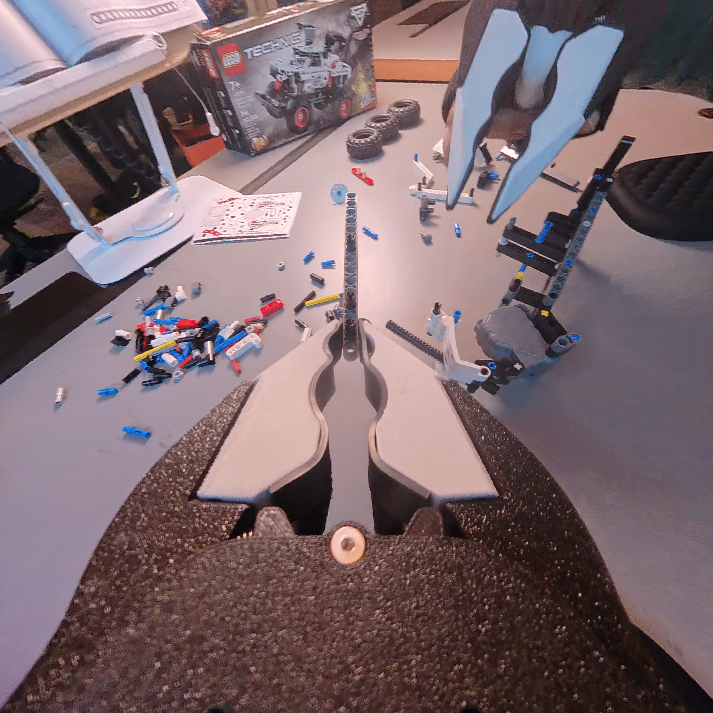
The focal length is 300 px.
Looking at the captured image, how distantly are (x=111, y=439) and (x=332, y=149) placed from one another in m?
0.51

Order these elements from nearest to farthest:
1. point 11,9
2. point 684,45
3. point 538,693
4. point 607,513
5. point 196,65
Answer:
point 538,693
point 607,513
point 684,45
point 11,9
point 196,65

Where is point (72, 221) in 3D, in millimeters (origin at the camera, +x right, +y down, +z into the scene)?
(-359, -171, 379)

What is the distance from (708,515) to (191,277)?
18.65 inches

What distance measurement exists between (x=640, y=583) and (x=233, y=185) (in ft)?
2.00

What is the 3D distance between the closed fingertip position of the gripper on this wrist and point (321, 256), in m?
0.22

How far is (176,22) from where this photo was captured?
1.127ft

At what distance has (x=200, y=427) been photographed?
0.08 m

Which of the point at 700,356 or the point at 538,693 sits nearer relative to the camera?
the point at 538,693

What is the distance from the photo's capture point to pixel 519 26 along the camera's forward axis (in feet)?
0.55

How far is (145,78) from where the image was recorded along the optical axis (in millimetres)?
335

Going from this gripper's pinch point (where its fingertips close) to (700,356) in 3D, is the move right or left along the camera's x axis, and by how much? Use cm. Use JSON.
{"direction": "right", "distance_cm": 25.3}

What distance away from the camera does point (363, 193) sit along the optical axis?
40.8 cm

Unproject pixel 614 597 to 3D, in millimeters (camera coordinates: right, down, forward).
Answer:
(43, 40, 49)

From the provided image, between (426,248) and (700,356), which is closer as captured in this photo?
(700,356)

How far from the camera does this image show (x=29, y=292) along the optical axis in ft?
1.25

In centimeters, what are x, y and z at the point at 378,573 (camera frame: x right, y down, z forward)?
(0.4, 3.5, 4.9)

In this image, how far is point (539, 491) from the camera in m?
0.07

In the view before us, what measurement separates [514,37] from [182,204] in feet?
1.49

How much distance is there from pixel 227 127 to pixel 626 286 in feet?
2.03

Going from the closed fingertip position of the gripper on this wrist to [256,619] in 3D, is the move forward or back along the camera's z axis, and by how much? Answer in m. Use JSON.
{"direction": "back", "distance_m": 0.109}

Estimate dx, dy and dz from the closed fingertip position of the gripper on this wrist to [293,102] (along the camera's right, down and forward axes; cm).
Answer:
(-10.5, -40.8, 34.5)

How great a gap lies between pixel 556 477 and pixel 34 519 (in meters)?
0.36

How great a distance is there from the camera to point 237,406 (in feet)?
0.28

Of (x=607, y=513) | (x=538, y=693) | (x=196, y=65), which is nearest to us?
(x=538, y=693)

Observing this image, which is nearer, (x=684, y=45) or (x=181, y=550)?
(x=181, y=550)

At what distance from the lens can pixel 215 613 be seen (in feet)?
0.14
